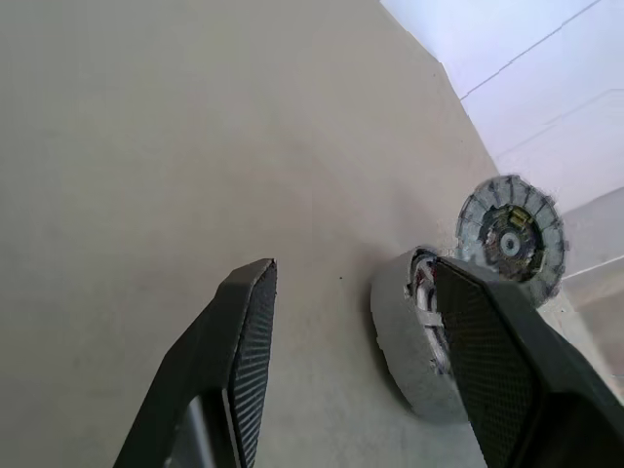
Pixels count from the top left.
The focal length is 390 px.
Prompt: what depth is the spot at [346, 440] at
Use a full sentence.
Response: In this image, the depth of the spot at [346, 440] is roughly 15.3 cm.

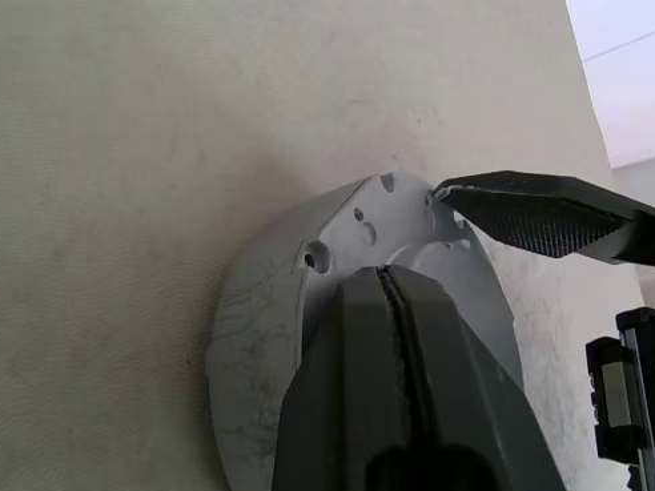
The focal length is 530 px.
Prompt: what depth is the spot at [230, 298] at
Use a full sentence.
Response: In this image, the depth of the spot at [230, 298] is roughly 10.8 cm.

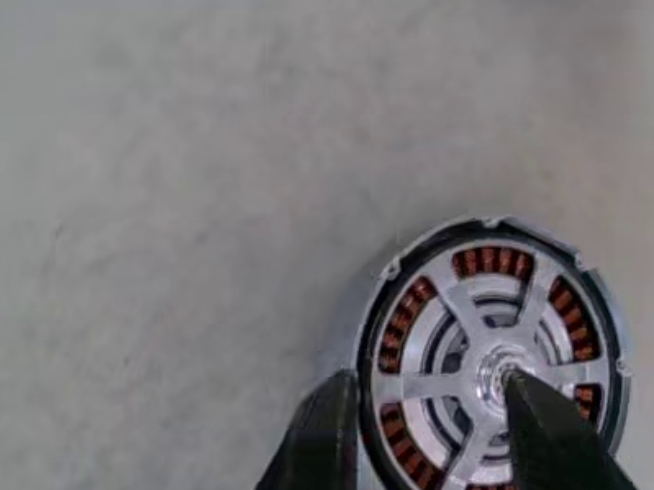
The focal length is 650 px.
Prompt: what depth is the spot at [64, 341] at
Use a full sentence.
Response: In this image, the depth of the spot at [64, 341] is roughly 15.6 cm.

